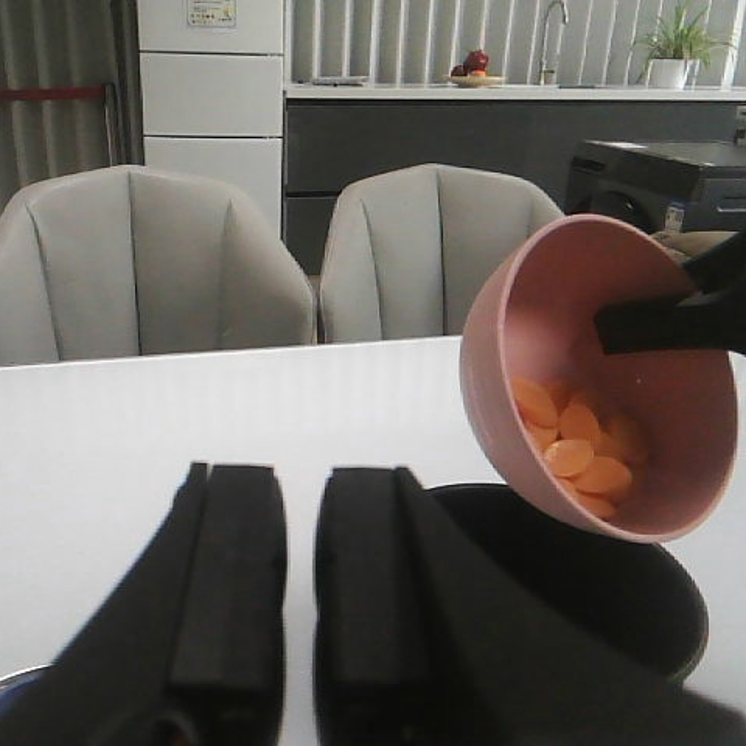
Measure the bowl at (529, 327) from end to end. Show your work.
Actual size ≈ 12.3 cm
Edge pixels: (525, 241), (671, 538)
Size in pixels = √((671 - 525)² + (538 - 241)²) = 331 px
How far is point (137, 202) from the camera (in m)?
1.138
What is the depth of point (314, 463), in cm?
66.3
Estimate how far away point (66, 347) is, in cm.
108.6
